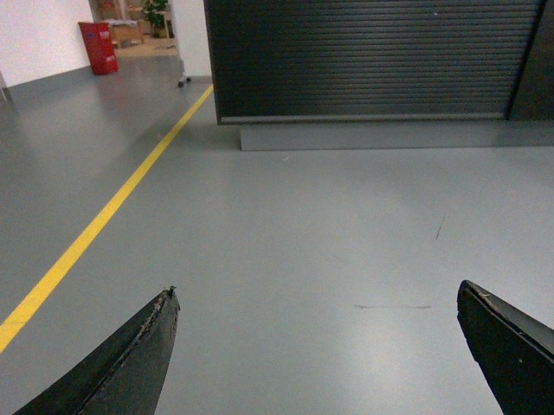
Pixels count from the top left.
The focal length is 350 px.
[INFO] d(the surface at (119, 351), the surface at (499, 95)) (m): 1.94
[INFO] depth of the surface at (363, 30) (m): 1.47
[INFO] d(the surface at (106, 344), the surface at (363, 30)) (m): 1.66
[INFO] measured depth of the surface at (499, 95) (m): 1.60
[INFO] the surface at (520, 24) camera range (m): 1.45
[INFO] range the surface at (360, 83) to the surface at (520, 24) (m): 0.69
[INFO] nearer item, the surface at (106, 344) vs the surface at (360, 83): surface at (106, 344)
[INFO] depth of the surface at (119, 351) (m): 0.07
